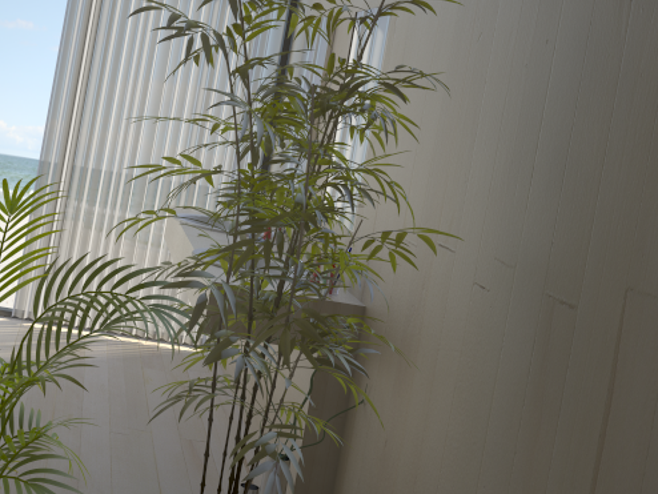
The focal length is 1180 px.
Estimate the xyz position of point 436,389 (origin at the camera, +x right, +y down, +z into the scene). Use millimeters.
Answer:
(279, 371, 3248)

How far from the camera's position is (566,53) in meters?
2.68

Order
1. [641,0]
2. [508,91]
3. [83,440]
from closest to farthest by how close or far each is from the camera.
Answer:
[641,0] → [508,91] → [83,440]

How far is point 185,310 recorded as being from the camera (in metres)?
2.96

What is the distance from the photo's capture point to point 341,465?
4097 mm

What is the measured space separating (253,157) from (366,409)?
136 centimetres

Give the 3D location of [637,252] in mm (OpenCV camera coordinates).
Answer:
(559, 5, 2243)

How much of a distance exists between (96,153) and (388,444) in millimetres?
3239

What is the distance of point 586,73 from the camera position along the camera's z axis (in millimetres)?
2562

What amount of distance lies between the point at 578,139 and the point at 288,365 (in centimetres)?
78

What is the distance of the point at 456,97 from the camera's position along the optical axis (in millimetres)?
3431

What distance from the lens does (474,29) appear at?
335cm

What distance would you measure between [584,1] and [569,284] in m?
0.63

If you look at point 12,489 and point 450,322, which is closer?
point 450,322

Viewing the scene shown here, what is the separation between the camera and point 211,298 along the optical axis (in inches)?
157

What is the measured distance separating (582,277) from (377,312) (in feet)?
5.00

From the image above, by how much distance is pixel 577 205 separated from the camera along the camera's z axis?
253 centimetres

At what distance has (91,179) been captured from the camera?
6329mm

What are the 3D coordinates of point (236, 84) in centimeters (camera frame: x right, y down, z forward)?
(-50, -88, 636)

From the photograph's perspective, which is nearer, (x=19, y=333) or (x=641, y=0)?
(x=641, y=0)

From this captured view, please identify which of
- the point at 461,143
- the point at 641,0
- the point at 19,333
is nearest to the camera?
the point at 641,0

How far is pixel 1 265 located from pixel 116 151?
10.7m

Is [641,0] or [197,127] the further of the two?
[197,127]
